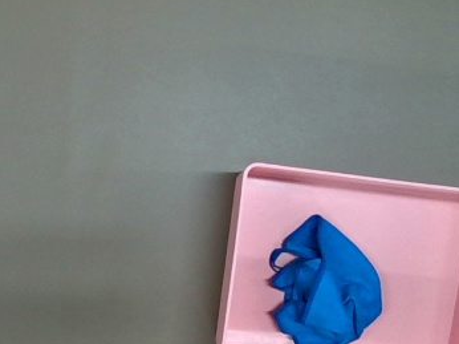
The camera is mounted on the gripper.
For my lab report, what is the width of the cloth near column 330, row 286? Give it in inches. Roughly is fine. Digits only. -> 5
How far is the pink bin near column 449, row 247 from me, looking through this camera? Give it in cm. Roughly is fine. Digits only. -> 65
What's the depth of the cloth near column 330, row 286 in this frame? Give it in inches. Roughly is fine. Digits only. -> 24
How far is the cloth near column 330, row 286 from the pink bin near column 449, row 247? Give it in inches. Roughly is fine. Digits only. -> 7
